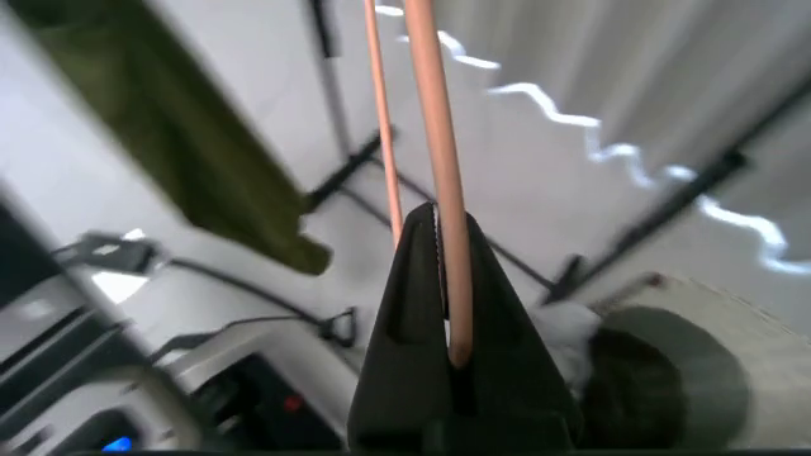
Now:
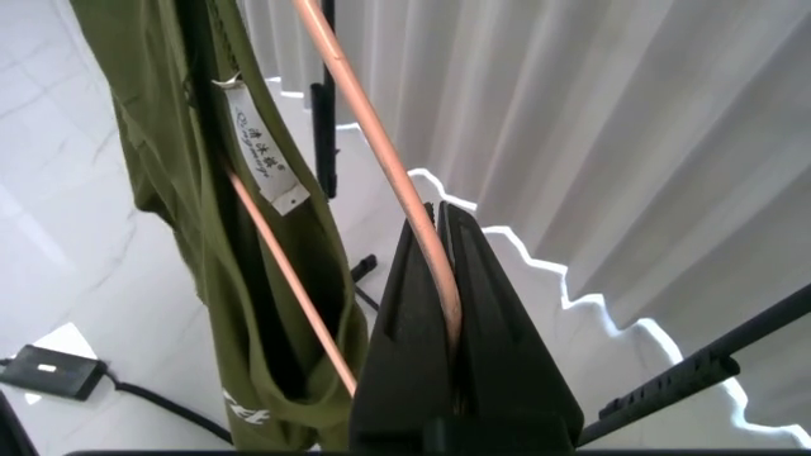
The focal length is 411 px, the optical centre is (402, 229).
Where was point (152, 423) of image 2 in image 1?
[206, 291]
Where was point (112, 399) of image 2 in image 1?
[168, 271]
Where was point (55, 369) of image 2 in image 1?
[116, 249]
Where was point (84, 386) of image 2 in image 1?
[141, 263]
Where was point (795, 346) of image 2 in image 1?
out of view
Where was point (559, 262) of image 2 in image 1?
[587, 116]
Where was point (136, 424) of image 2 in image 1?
[192, 292]
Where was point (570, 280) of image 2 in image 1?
[600, 131]
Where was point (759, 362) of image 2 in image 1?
[800, 198]
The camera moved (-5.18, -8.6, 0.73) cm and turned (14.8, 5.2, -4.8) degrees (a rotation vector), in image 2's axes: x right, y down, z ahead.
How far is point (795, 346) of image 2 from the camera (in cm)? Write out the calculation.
In image 1: out of view, so can't triangulate
Depth: about 104.0 cm
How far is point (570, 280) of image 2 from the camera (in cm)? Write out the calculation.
In image 1: (600, 131)
Lens distortion: small
Corrected for the turn = (600, 131) rotated by (-14.8, -5.2, 4.8) degrees = (555, 255)
Disparity in y = 255 - 280 = -25 px
Pixels from centre = 255 - 229 = 26 px
Depth = (focal length * move down - pixels from centre * move ahead) / disparity = (411 * (-8.6) - 26 * 0.73) / (-25) = (-3534.6 - 18.98) / (-25) = -3553.58 / (-25) = 142.1 cm
